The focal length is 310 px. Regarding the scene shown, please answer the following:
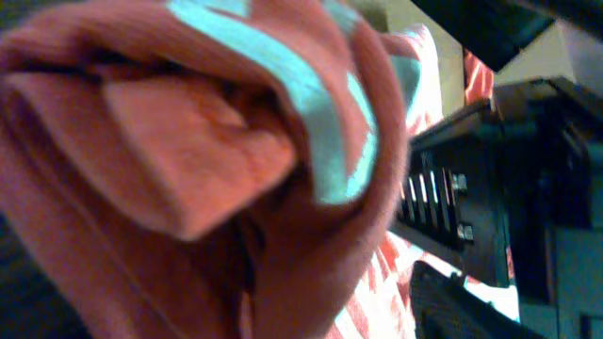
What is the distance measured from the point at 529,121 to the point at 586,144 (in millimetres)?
20

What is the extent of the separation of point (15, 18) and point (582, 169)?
0.14 meters

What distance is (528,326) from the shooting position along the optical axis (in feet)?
0.32

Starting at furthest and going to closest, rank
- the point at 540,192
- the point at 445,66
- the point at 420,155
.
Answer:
the point at 445,66, the point at 420,155, the point at 540,192

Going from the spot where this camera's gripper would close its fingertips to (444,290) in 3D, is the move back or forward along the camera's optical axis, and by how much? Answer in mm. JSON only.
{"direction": "back", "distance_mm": 21}

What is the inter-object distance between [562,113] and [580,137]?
2.3 cm

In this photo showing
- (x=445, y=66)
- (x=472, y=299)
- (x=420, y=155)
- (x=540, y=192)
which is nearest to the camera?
(x=472, y=299)

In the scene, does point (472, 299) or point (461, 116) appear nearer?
point (472, 299)

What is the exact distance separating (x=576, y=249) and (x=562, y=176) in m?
0.02

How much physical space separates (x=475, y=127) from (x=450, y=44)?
330 mm

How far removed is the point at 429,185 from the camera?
0.404 ft

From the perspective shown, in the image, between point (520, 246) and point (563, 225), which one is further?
point (520, 246)

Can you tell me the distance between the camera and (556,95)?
0.11 m

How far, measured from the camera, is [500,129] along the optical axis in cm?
9.9

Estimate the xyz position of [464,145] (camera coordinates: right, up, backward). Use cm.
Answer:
(5.6, 0.9, -10.6)

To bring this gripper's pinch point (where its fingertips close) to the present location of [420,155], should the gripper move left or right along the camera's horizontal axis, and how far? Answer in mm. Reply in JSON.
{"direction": "right", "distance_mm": 47}

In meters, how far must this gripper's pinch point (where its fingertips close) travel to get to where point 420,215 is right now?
0.07

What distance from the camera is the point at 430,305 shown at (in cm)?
8.1

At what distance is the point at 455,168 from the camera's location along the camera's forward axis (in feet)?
0.37

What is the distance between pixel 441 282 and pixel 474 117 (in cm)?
6.9

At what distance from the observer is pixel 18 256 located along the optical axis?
6.5 cm

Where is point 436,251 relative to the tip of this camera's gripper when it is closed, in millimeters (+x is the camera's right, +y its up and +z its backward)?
(58, -1, -34)

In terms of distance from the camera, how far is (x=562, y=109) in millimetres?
101

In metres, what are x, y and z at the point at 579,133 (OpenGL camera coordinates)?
(0.076, 0.010, -0.083)

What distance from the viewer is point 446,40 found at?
1.175ft

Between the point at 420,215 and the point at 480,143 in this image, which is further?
the point at 420,215

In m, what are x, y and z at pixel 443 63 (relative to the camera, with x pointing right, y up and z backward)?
(0.162, 0.123, -0.351)
